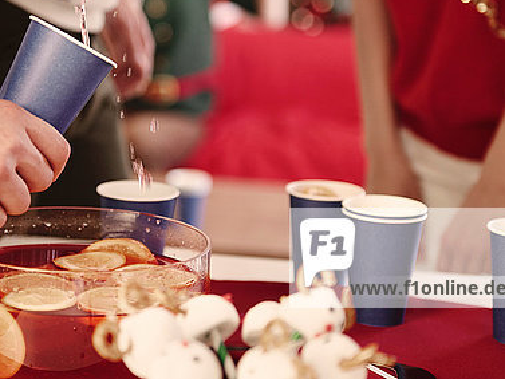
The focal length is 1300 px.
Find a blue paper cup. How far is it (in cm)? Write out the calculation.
Pixel: (383, 255)
Edges: (377, 326), (389, 194)
Size in the image = √((389 - 377)² + (326 - 194)²) = 133 px
Real size ≈ 12.6 cm
Depth = focal length × real size / size in the image = 1300 × 12.6 / 133 = 123.2 cm
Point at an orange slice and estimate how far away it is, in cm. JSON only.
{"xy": [32, 283], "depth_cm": 103.5}
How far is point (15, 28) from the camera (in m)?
1.503
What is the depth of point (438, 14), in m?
1.740
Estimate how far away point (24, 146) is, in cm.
107.3
